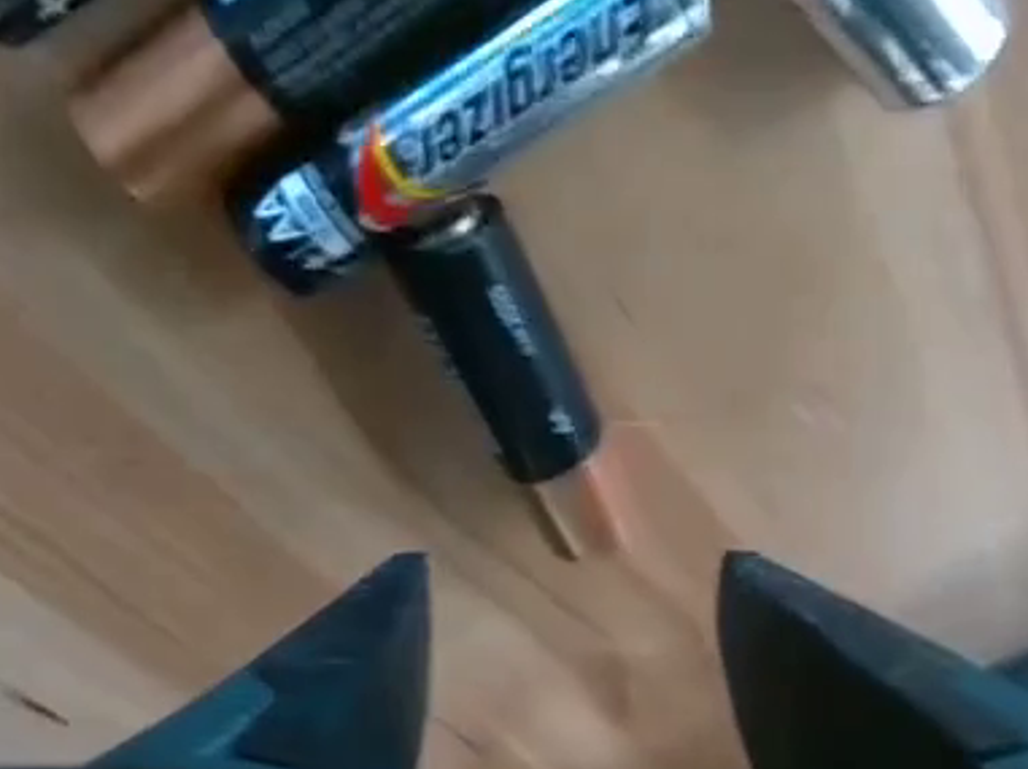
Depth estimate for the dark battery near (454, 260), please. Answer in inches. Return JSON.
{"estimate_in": 3.9}

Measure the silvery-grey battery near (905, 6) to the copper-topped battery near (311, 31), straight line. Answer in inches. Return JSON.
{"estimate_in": 2.3}

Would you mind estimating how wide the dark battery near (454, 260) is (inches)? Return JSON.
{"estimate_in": 0.5}

